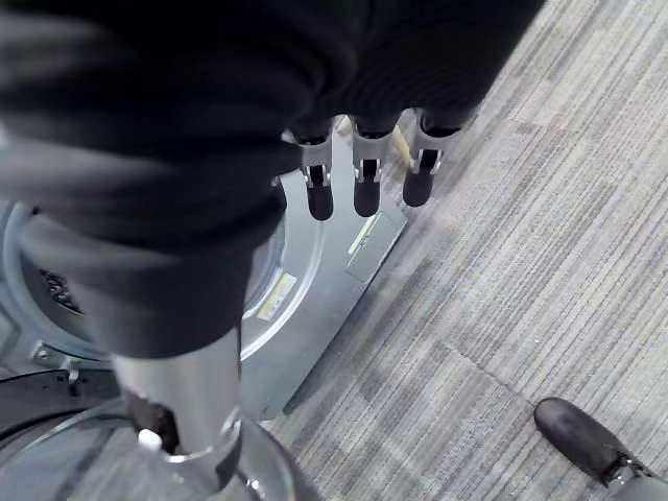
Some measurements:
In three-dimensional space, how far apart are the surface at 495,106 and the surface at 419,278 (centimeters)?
~45.0 cm
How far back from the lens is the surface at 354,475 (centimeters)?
~64.4 cm
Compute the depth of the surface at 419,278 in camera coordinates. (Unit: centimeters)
~72.3 cm
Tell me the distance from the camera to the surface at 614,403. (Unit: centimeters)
~48.7 cm
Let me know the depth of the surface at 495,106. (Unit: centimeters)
~77.9 cm
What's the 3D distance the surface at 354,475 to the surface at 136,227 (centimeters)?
~72.9 cm
